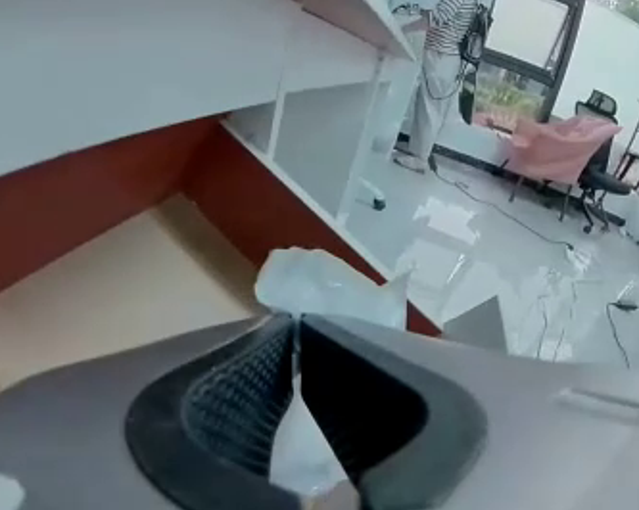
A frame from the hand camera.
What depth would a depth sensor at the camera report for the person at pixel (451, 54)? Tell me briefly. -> About 1.581m.
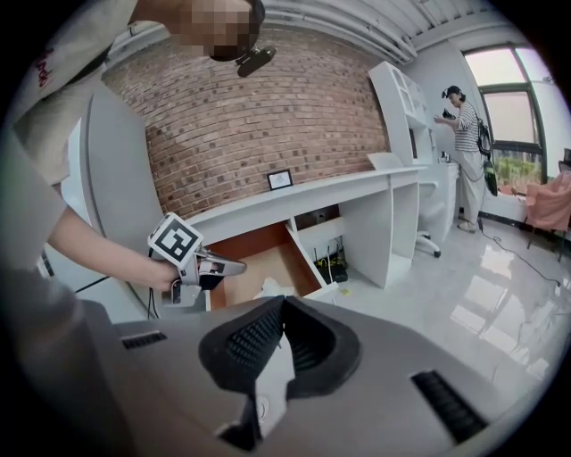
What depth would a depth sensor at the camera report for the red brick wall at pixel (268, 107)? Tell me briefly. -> About 0.761m.
